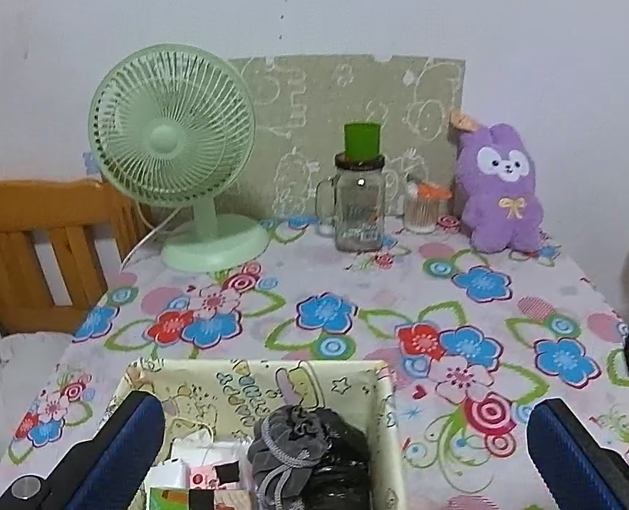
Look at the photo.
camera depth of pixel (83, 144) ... 0.719 m.
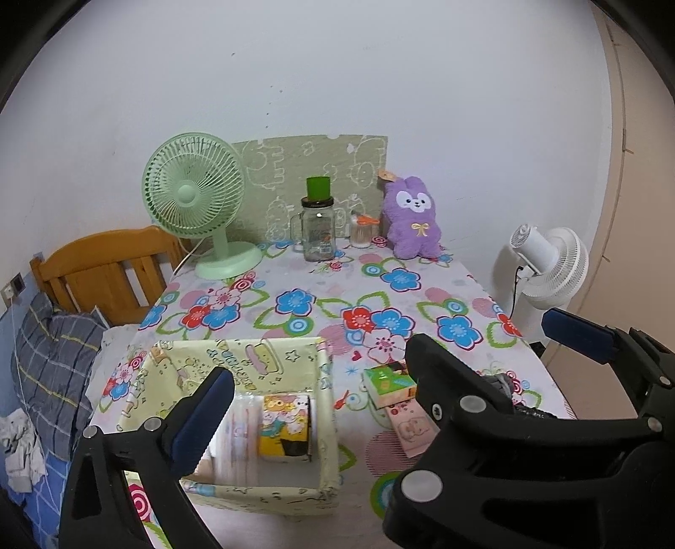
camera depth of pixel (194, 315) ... 0.435 m.
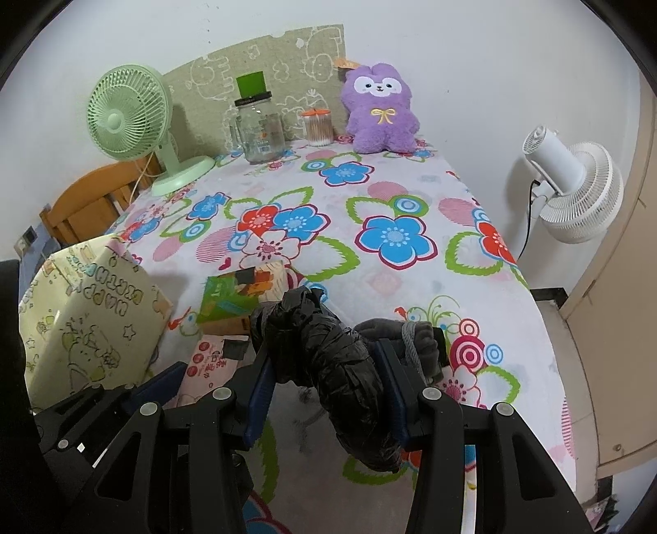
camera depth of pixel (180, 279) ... 0.246 m.
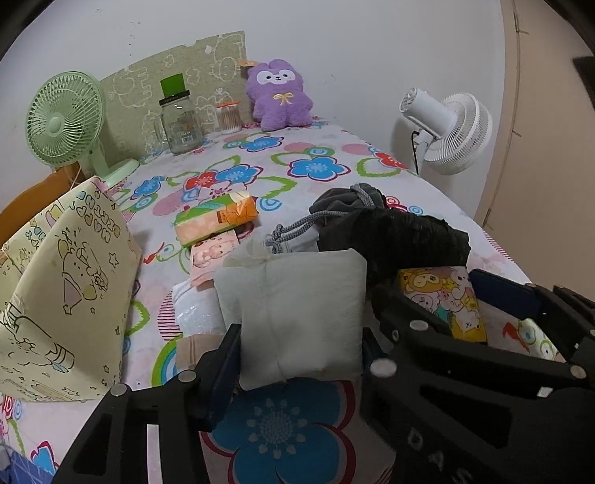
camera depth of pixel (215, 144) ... 0.488 m.
